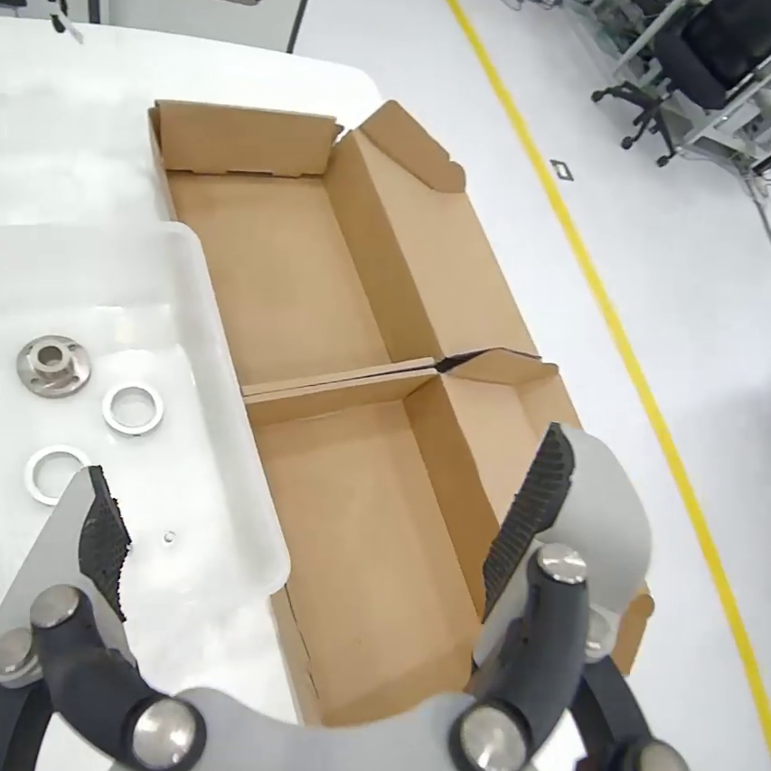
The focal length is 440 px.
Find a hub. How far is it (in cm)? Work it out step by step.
Location: (51, 369)
Edge pixels: (39, 338), (68, 396)
Size in the image = √((68 − 39)² + (396 − 338)²) = 65 px
Real size ≈ 5.2 cm
Depth = focal length × real size ÷ size in the image = 440 × 5.2 ÷ 65 = 35.2 cm
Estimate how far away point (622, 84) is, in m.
2.509
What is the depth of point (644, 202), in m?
2.316
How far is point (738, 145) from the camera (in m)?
2.773
